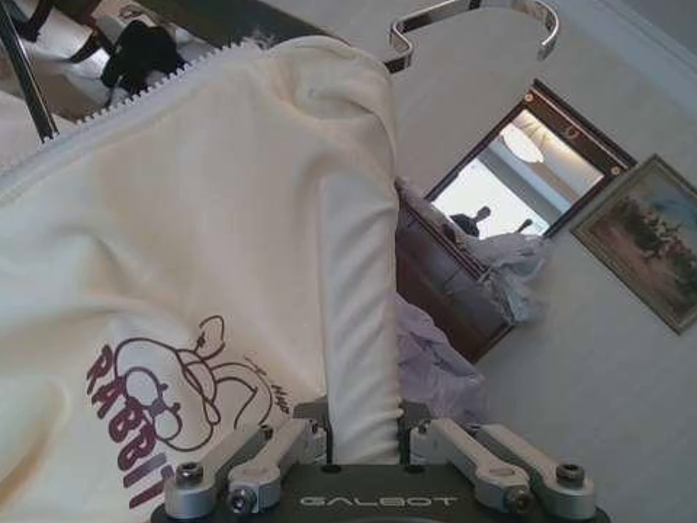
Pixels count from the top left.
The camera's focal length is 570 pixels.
- From the camera, how far is point x=164, y=54? Tell me briefly.
- 332 centimeters, roughly.
- Estimate how far from the lens point x=684, y=98 is. Tell me briefly.
- Roughly 320 centimeters.
- How far is it from point x=572, y=292 over to point x=530, y=77? Tell me briefly.
- About 130 centimeters apart.
